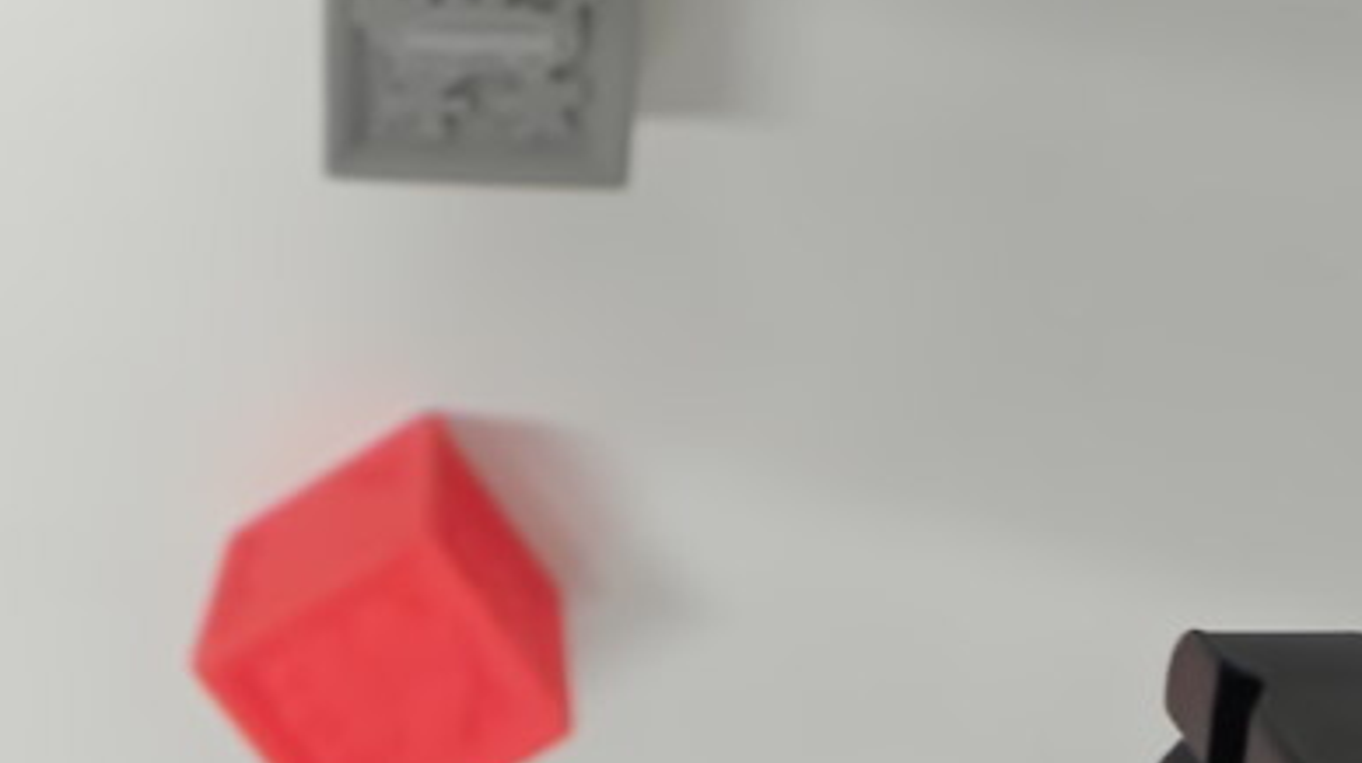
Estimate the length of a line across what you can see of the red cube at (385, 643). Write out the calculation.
True size ≈ 7.1 cm
Opposite edges: (245, 737), (528, 548)
Apparent size = √((528 - 245)² + (737 - 548)²) = 340 px
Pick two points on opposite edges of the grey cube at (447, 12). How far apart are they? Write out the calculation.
True size ≈ 5.3 cm
Opposite edges: (328, 7), (636, 21)
Apparent size = √((636 - 328)² + (21 - 7)²) = 308 px
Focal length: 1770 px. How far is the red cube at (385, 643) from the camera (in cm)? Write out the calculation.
Distance = focal length × true size / apparent size = 1770 × 7.1 / 340 = 37.0 cm
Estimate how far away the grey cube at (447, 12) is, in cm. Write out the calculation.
Distance = focal length × true size / apparent size = 1770 × 5.3 / 308 = 30.5 cm
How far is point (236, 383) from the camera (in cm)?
38.1
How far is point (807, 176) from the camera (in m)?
0.366
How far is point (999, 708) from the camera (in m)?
0.402
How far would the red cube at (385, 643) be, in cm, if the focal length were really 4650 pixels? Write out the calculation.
Distance = focal length × true size / apparent size = 4650 × 7.1 / 340 = 97.1 cm
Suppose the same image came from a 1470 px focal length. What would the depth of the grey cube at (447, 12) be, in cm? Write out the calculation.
Distance = focal length × true size / apparent size = 1470 × 5.3 / 308 = 25.3 cm
